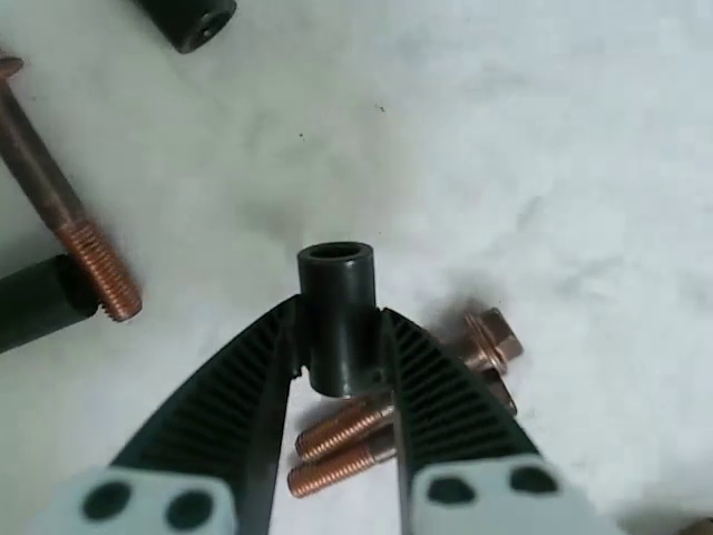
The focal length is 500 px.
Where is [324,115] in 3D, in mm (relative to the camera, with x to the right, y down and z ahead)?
(-11, -41, 136)

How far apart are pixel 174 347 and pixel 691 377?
159mm

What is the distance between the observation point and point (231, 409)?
0.096 metres

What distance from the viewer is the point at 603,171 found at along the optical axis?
0.466 ft

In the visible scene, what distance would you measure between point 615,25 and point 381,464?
5.78 inches

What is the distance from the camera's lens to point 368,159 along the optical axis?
0.455 ft

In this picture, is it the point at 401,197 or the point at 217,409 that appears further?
the point at 401,197

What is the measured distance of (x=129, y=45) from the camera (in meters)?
0.130

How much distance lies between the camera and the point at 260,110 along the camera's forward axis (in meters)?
0.135

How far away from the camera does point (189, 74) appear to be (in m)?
0.132

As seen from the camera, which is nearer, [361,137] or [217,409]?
[217,409]

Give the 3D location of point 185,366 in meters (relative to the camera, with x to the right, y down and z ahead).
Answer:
(-0.053, 0.029, 0.149)

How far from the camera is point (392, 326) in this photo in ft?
0.397

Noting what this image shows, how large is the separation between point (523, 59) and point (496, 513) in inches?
4.43

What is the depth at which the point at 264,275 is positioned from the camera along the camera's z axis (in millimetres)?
144

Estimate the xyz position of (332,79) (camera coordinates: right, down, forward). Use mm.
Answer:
(-9, -50, 134)

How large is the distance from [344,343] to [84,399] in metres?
0.085

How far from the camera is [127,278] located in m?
0.141

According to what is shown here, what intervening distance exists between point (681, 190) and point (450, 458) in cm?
11.1

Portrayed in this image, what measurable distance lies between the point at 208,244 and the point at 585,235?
0.108 meters
